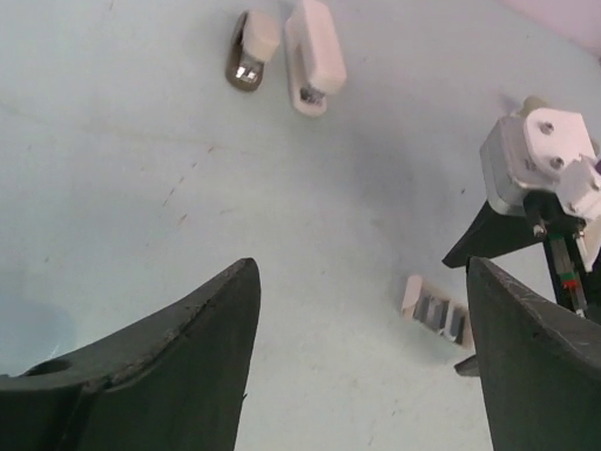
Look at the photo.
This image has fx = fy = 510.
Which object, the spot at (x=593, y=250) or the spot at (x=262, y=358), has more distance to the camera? spot at (x=262, y=358)
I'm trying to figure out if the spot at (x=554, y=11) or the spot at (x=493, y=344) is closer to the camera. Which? spot at (x=493, y=344)
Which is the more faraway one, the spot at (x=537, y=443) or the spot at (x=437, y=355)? spot at (x=437, y=355)
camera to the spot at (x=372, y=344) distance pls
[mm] 341
